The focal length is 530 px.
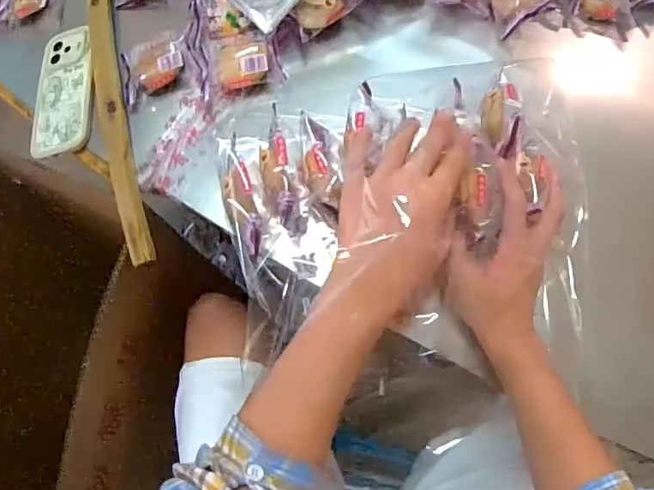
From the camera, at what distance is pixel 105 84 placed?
526 millimetres

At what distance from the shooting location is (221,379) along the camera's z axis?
1.717ft

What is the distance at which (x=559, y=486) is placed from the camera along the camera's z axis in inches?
13.73

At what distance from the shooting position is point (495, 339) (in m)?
0.408

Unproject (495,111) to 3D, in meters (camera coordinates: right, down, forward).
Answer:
(0.151, -0.125, 0.457)

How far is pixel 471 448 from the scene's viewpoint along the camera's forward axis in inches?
21.61

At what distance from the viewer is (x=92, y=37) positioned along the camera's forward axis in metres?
0.549

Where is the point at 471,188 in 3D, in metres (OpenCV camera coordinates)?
(0.122, -0.048, 0.434)

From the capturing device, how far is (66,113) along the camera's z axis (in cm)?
53.2

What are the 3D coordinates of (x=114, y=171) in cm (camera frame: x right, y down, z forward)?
(-22.0, -7.2, 50.4)

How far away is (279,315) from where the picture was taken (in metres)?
0.436

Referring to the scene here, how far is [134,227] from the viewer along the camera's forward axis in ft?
1.615
